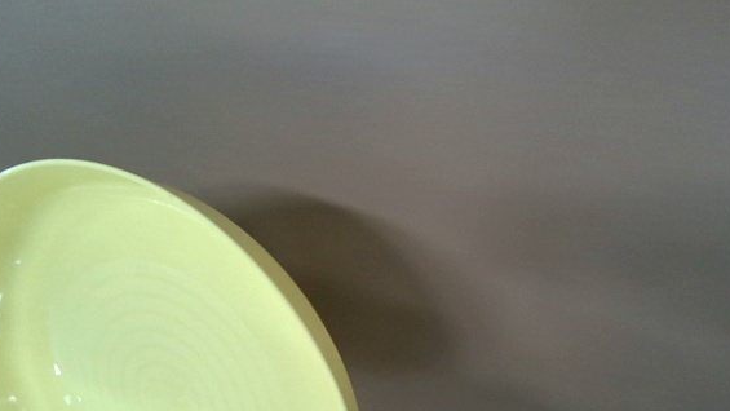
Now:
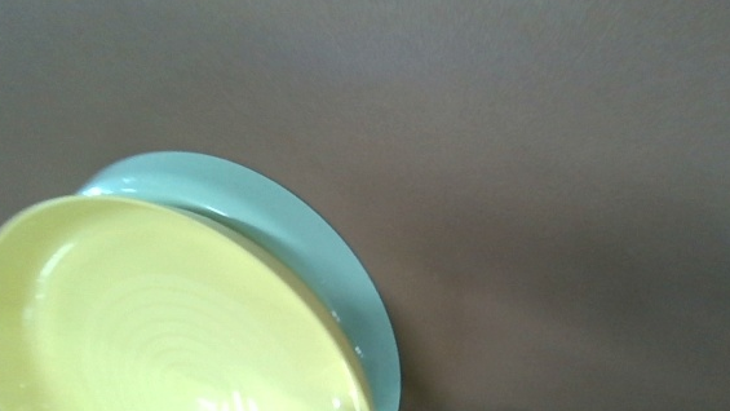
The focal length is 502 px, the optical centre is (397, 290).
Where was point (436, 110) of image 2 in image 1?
out of view
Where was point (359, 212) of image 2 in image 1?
out of view
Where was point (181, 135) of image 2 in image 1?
out of view
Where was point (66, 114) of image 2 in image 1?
out of view
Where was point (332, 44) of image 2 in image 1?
out of view
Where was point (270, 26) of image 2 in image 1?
out of view
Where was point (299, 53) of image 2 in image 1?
out of view
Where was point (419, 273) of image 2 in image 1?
out of view
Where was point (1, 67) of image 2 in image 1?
out of view
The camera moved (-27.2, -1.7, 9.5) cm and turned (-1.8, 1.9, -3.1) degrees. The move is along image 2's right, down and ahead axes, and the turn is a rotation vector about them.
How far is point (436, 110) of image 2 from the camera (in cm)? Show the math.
In image 1: out of view, so can't triangulate
Estimated depth ≈ 16.1 cm
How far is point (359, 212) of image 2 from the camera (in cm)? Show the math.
In image 1: out of view, so can't triangulate
Estimated depth ≈ 18.2 cm
